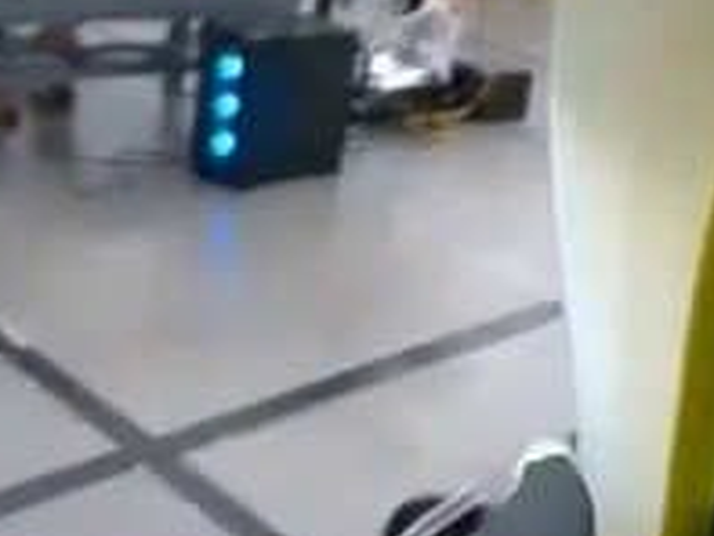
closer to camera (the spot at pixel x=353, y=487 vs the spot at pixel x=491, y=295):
the spot at pixel x=353, y=487
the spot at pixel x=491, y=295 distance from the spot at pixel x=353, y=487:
1.07 metres
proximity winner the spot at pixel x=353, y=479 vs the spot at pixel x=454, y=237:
the spot at pixel x=353, y=479
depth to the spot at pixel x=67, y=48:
3.89 metres
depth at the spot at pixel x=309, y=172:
3.94 metres
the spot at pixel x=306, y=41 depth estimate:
3.73 metres
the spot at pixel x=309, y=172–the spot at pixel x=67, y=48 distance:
0.83 metres
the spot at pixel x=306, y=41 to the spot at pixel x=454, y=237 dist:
0.76 metres
